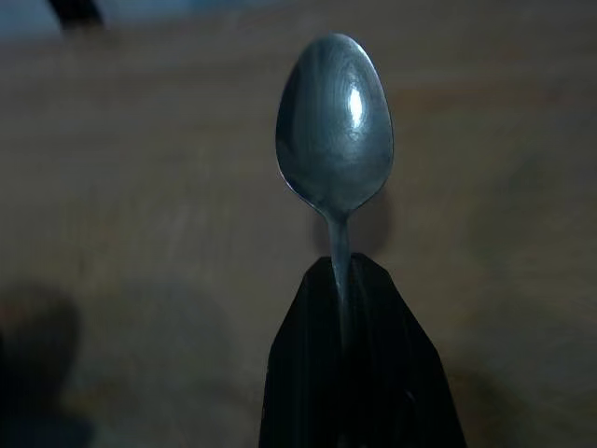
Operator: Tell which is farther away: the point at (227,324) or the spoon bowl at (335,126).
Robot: the point at (227,324)
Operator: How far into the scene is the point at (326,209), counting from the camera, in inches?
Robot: 4.3 inches
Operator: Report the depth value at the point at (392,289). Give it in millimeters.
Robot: 84 millimeters
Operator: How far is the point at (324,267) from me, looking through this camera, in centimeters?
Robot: 9.0 centimeters
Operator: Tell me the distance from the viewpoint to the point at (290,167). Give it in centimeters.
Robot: 11.6 centimeters
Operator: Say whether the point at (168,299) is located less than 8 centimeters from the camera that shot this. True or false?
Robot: false
